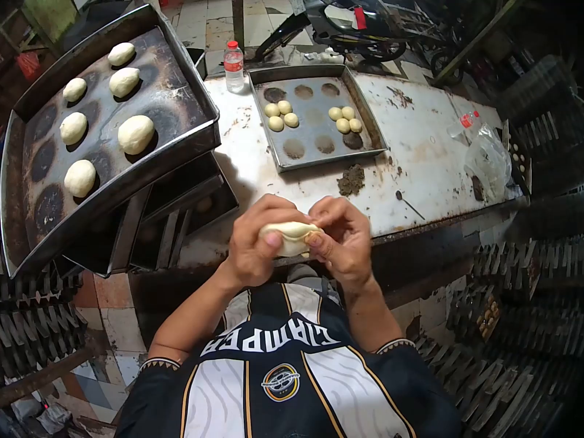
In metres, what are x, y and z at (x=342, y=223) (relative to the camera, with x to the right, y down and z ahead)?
(0.068, 0.006, 0.296)

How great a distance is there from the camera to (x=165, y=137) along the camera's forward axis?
0.252 m

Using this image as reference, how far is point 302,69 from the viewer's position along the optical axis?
2.492 feet

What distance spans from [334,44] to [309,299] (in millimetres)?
2447

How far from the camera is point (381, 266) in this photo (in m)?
1.780

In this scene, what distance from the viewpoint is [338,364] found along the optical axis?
24.4 centimetres

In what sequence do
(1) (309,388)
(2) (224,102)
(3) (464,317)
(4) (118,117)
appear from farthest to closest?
(3) (464,317) > (2) (224,102) > (4) (118,117) > (1) (309,388)

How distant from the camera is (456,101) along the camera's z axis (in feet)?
3.350

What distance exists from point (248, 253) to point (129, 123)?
9.22 inches

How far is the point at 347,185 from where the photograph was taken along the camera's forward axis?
2.413ft

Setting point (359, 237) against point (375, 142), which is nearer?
point (359, 237)

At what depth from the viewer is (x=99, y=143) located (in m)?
0.233

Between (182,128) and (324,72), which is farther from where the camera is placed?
(324,72)

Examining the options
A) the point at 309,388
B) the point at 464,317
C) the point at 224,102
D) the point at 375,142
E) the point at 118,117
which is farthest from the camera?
the point at 464,317

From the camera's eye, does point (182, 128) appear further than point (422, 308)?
No

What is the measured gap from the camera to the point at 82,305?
1297 mm

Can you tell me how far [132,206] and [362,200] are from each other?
68.8 centimetres

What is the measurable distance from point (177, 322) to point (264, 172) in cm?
52.2

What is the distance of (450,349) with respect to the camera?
1154mm

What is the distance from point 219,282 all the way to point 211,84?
2.495 feet

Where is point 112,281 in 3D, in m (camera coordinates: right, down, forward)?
(-1.450, 0.513, 1.341)

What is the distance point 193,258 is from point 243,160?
0.342m

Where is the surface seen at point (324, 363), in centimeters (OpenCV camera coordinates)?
(4.7, 18.9, 24.9)
